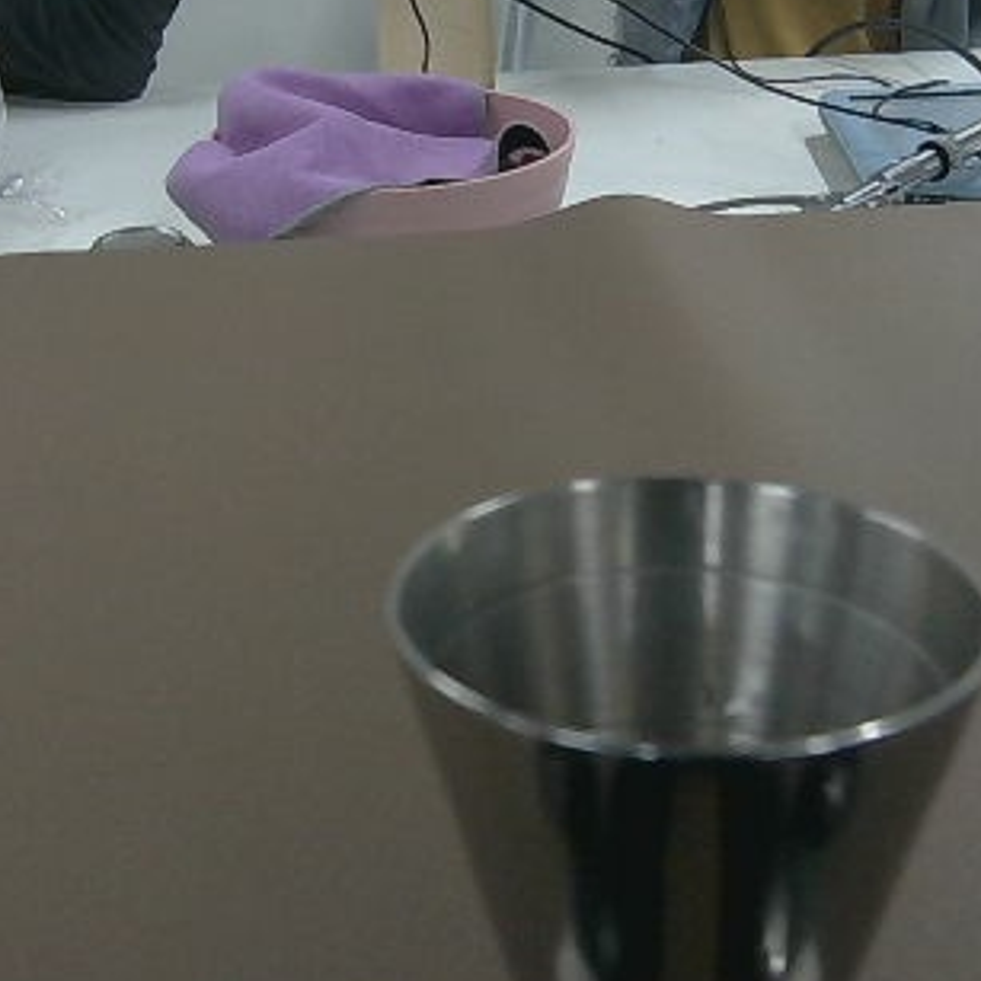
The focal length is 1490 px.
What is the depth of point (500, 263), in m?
0.596
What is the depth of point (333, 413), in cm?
47.9
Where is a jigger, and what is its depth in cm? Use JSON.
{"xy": [695, 688], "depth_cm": 19.4}
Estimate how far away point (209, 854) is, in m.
0.299
